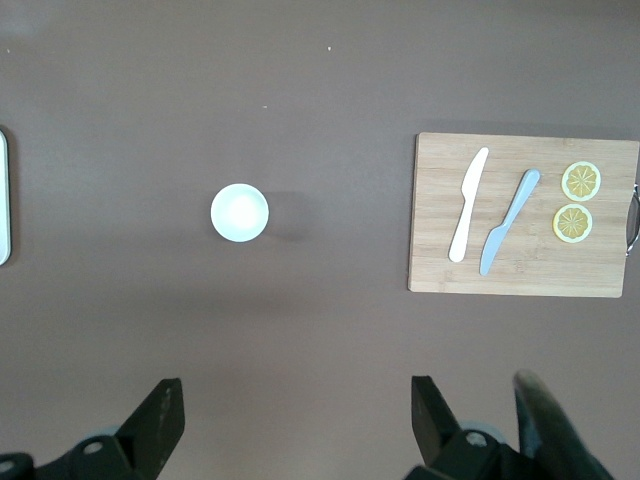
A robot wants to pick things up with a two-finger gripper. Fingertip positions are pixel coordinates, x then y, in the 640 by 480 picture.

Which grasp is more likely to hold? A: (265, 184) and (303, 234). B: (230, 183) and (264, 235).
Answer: B

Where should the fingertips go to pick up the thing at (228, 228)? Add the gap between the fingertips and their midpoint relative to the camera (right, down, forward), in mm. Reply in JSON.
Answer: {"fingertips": [[238, 181], [248, 243]], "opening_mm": 90, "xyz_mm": [-115, -42, 562]}

